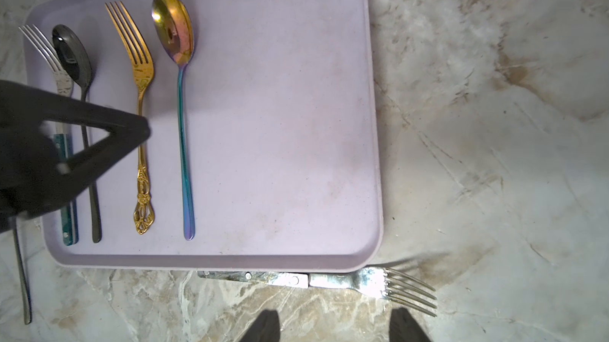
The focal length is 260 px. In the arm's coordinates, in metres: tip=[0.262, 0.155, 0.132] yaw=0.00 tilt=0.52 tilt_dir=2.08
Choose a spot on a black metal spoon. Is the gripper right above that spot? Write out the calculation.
Black metal spoon: at (66, 43)
Spot straight below the gripper: (374, 244)
Offset right in the picture ~ -0.301 m
Offset up in the picture ~ 0.171 m
Picture right, in the arm's axes = (cos(yaw), sin(yaw)) = (cos(0.00), sin(0.00)) = (1.000, 0.000)
Picture up, in the arm's axes = (-sin(yaw), cos(yaw)) = (0.000, 1.000)
Move = offset right * picture right + offset up * picture up = -0.301 * (1.000, 0.000) + 0.171 * (0.000, 1.000) = (-0.301, 0.171) m
Target = tip + move = (0.262, 0.155) + (-0.301, 0.171) = (-0.039, 0.326) m
Distance to move = sqrt((-0.301)**2 + 0.171**2) = 0.346 m
Lined up (within 0.02 m)? 0.346 >= 0.02, so no
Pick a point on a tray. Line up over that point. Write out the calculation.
Tray: at (278, 81)
Spot straight below the gripper: (374, 244)
Offset right in the picture ~ -0.084 m
Offset up in the picture ~ 0.126 m
Picture right, in the arm's axes = (cos(yaw), sin(yaw)) = (cos(0.00), sin(0.00)) = (1.000, 0.000)
Picture up, in the arm's axes = (-sin(yaw), cos(yaw)) = (0.000, 1.000)
Move = offset right * picture right + offset up * picture up = -0.084 * (1.000, 0.000) + 0.126 * (0.000, 1.000) = (-0.084, 0.126) m
Target = tip + move = (0.262, 0.155) + (-0.084, 0.126) = (0.178, 0.281) m
Distance to move = sqrt((-0.084)**2 + 0.126**2) = 0.151 m
Lined up before the move (within 0.02 m)? 0.151 >= 0.02, so no
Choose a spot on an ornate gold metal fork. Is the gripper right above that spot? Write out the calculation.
Ornate gold metal fork: at (134, 44)
Spot straight below the gripper: (374, 244)
Offset right in the picture ~ -0.230 m
Offset up in the picture ~ 0.167 m
Picture right, in the arm's axes = (cos(yaw), sin(yaw)) = (cos(0.00), sin(0.00)) = (1.000, 0.000)
Picture up, in the arm's axes = (-sin(yaw), cos(yaw)) = (0.000, 1.000)
Move = offset right * picture right + offset up * picture up = -0.230 * (1.000, 0.000) + 0.167 * (0.000, 1.000) = (-0.230, 0.167) m
Target = tip + move = (0.262, 0.155) + (-0.230, 0.167) = (0.032, 0.322) m
Distance to move = sqrt((-0.230)**2 + 0.167**2) = 0.284 m
Lined up (within 0.02 m)? 0.284 >= 0.02, so no
